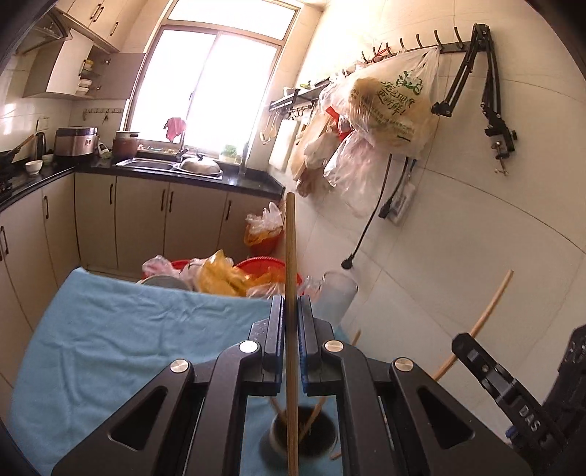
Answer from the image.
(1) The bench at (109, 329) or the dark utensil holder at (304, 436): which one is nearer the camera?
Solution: The dark utensil holder.
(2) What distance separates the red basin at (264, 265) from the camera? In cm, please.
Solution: Approximately 96.1 cm.
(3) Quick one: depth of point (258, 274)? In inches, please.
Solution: Approximately 37.6 in.
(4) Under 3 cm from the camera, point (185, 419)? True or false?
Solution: False.
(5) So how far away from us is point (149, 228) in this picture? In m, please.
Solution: Approximately 1.224 m.
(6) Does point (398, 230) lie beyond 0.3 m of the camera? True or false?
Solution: True.
